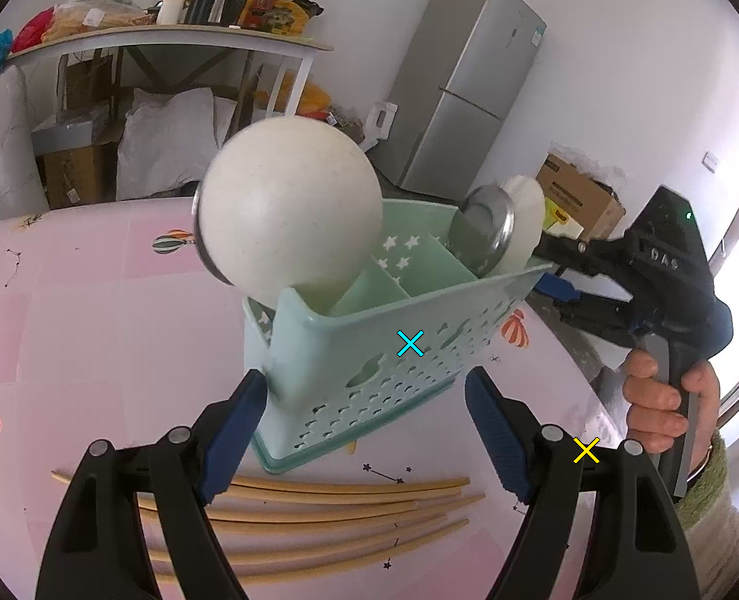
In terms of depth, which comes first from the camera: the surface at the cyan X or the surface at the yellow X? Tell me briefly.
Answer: The surface at the yellow X, I think.
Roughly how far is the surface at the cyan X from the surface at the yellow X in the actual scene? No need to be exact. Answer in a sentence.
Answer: They're about 77 mm apart.
